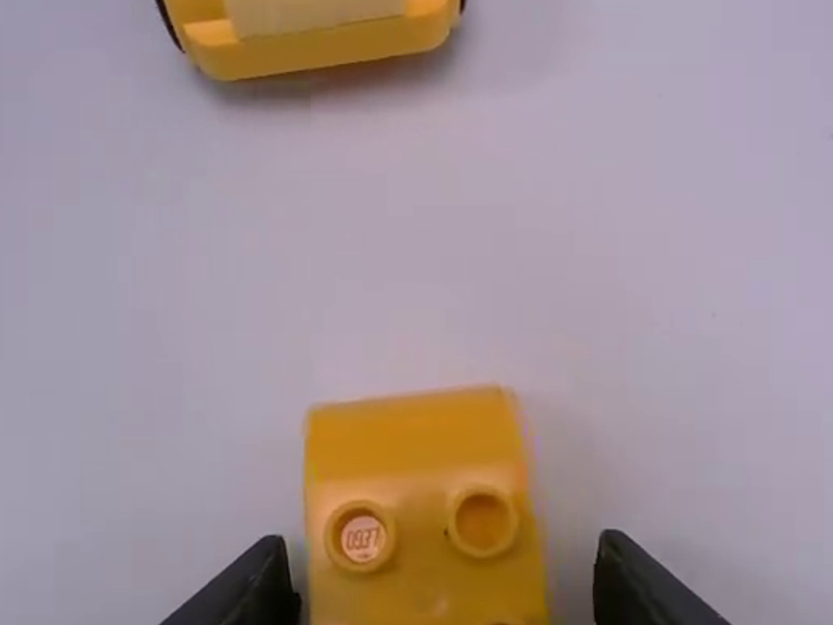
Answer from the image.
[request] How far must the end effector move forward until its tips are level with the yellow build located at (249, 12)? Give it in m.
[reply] 0.056 metres.
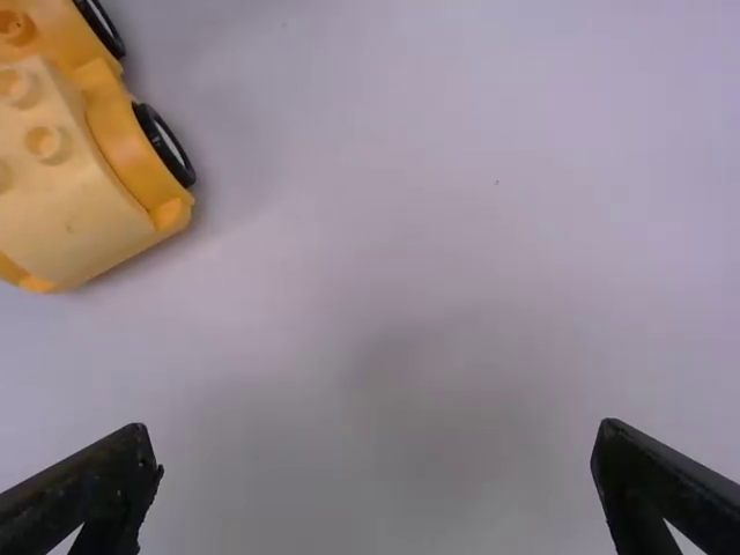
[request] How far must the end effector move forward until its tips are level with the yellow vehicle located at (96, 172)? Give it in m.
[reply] 0.041 metres.
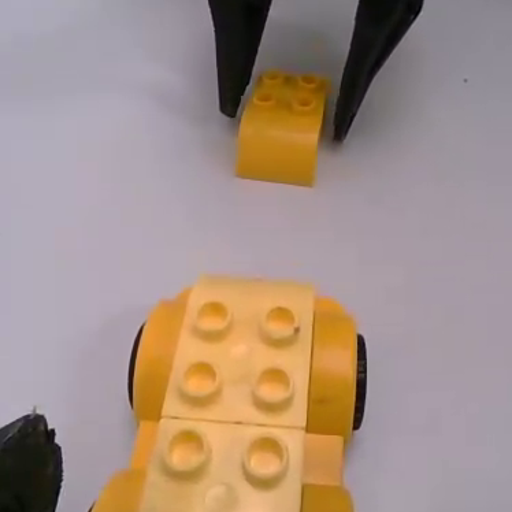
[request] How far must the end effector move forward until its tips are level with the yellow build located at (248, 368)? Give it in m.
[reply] 0.029 metres.
